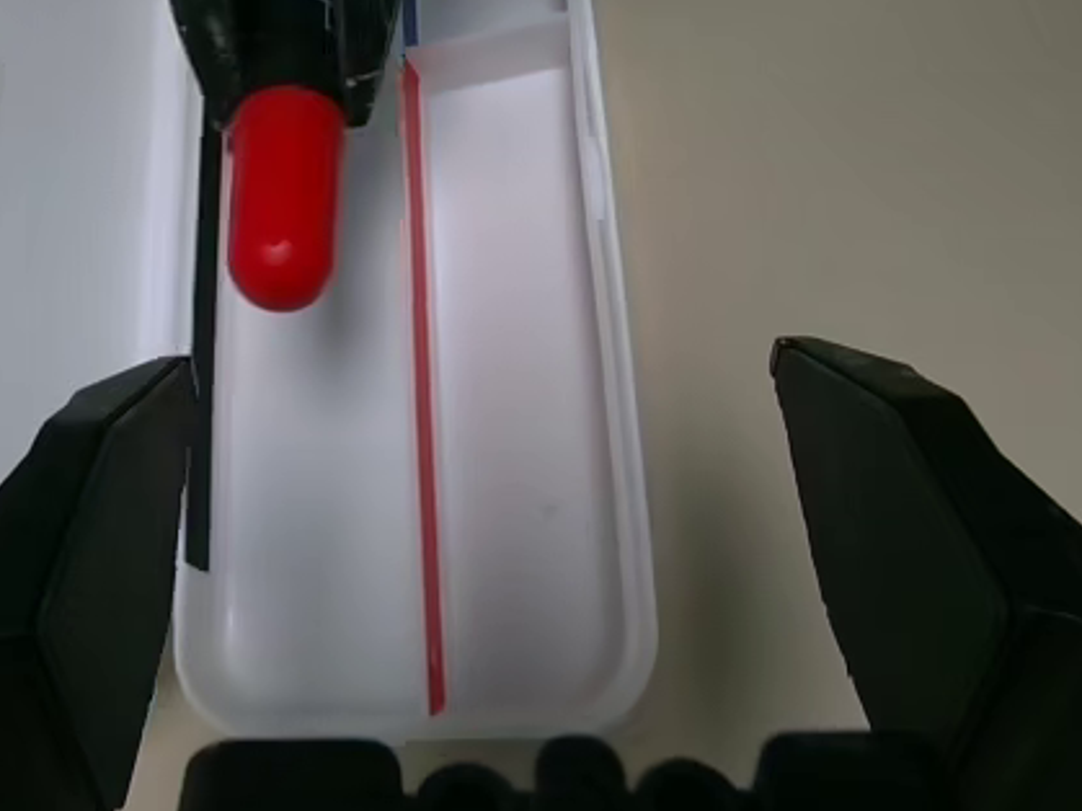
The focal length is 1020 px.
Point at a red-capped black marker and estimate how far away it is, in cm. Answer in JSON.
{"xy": [287, 122], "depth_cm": 16.5}
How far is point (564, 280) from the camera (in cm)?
20.1
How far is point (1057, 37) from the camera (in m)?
0.195
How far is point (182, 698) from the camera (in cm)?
19.2
